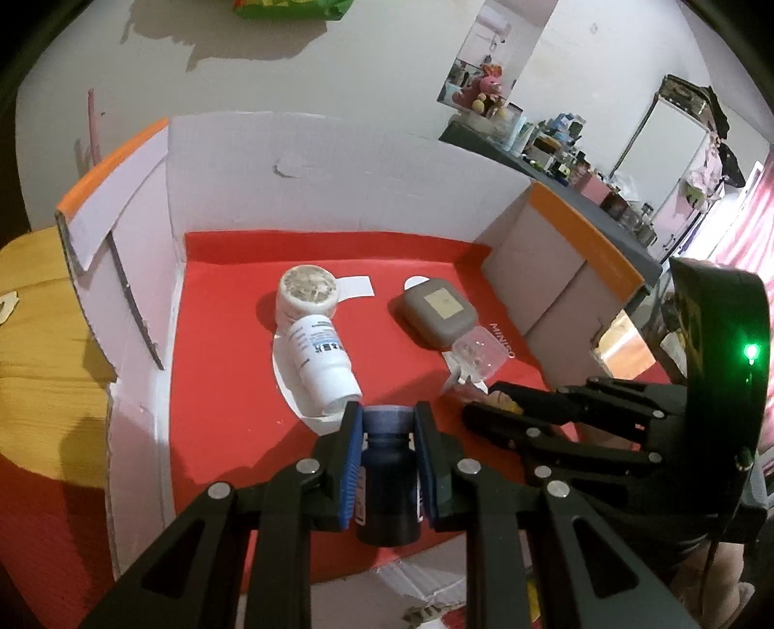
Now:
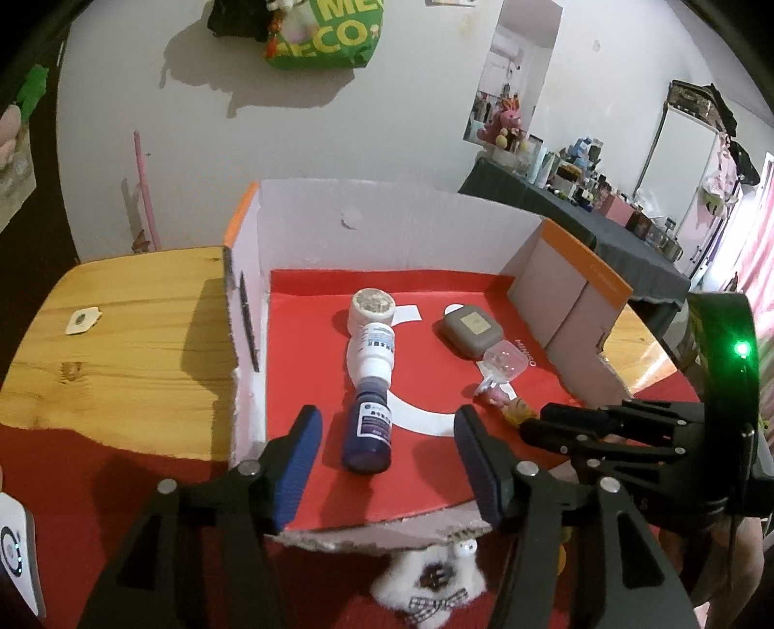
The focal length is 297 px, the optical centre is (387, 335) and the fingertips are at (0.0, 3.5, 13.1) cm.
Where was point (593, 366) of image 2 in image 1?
[585, 364]
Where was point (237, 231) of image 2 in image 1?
[95, 188]
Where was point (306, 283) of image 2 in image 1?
[230, 249]
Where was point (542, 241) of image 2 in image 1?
[530, 207]
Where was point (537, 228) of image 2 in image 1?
[524, 191]
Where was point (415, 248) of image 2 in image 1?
[372, 206]
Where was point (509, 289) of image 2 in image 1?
[484, 261]
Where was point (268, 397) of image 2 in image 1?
[172, 403]
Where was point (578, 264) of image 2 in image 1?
[574, 240]
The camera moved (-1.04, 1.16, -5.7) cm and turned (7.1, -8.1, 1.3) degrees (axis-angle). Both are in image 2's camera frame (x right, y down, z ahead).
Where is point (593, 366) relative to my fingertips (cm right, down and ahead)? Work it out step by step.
In image 1: (585, 364)
Lens distortion: too large to triangulate
Depth by eye ~ 21.9 cm
Right of the camera ~ 18.5 cm
Down from the camera ~ 2.8 cm
Offset = (right, down, depth) - fingertips = (18.5, 2.8, 21.9) - (0.0, 3.5, 13.1) = (18.5, -0.7, 8.8) cm
Is that point where the fingertips would close? no
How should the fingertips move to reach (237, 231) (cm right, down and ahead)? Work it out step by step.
In image 1: (95, 188)
Lens distortion: too large to triangulate
Depth by eye ~ 12.2 cm
Right of the camera ~ -7.1 cm
Down from the camera ~ -4.9 cm
Offset = (right, down, depth) - fingertips = (-7.1, -4.9, 12.2) - (0.0, 3.5, 13.1) = (-7.1, -8.4, -0.9) cm
Is that point where the fingertips would close? no
